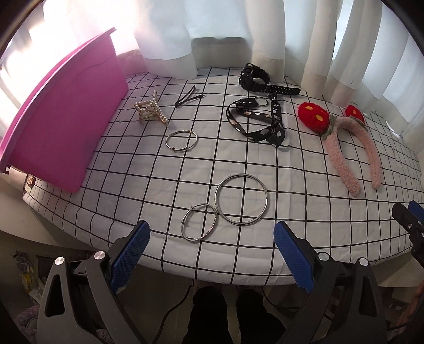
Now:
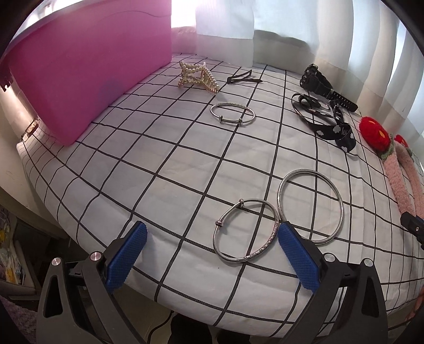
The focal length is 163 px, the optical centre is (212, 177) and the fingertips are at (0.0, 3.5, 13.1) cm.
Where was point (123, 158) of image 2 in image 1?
[120, 194]
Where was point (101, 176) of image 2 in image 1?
[111, 209]
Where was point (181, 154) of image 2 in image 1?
[154, 184]
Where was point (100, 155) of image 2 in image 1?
[104, 195]
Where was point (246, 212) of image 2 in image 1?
[197, 212]
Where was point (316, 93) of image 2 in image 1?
[253, 91]
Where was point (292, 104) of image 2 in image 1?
[228, 115]
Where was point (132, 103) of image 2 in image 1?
[110, 146]
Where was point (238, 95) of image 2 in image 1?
[185, 119]
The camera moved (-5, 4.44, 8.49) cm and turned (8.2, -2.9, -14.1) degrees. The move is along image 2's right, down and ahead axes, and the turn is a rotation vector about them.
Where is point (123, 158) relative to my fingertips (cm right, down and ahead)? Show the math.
Match in image 1: (120, 194)
Lens distortion: noticeable, but triangulation still works here
Without the rotation = (120, 194) rotated by (-8.2, 2.9, 14.1) degrees = (125, 195)
Disparity in y = 195 - 158 = 37 px
Pixels from centre = 195 - 177 = 18 px
Depth = (focal length * move down - pixels from centre * move ahead) / disparity = (163 * 4.44 - 18 * 8.49) / 37 = (723.72 - 152.82) / 37 = 570.9 / 37 = 15.4 cm
Right of the camera ~ -9.5 cm
Down from the camera ~ -2.0 cm
From the fingertips = (right, down, depth) - fingertips = (-9.5, -2.0, 15.4) - (0.0, 3.5, 13.1) = (-9.5, -5.5, 2.3) cm
Between the fingers? no
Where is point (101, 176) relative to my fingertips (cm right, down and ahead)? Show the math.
Match in image 1: (111, 209)
Lens distortion: too large to triangulate
Depth by eye ~ 13.6 cm
Right of the camera ~ -11.1 cm
Down from the camera ~ -0.1 cm
From the fingertips = (right, down, depth) - fingertips = (-11.1, -0.1, 13.6) - (0.0, 3.5, 13.1) = (-11.1, -3.6, 0.5) cm
Between the fingers? no
